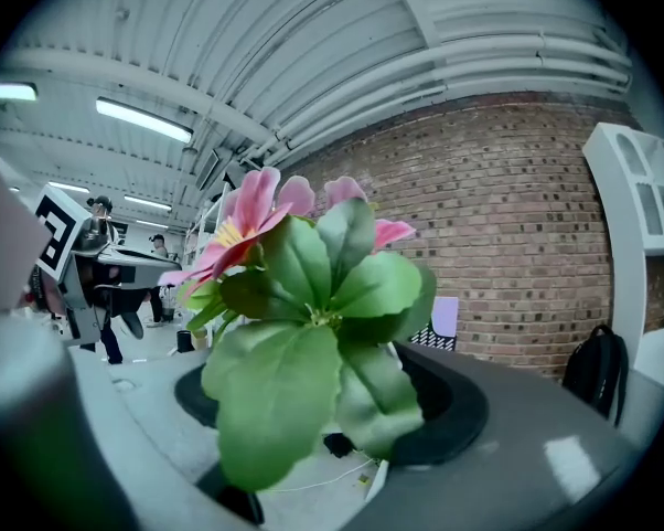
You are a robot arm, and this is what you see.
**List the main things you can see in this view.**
Pink flowers, green leaves, brick wall, backpack, ceiling lights, pipes, people, white shelf unit

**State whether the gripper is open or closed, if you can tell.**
I can't tell for certain, because the plant blocks the view of where the fingers would meet.

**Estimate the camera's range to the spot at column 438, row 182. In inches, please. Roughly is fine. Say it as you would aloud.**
Thirty-seven inches.

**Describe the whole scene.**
A plant with broad green leaves and pink flowers fills the middle of a wide, fisheye view. Behind it is an indoor workspace with a brick wall, a white ceiling with pipes and strip lights, and a dark backpack on the right. On the left, people are standing in the background near a panel with a black and white square marker.

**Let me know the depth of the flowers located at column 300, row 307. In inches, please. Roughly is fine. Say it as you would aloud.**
Four inches.

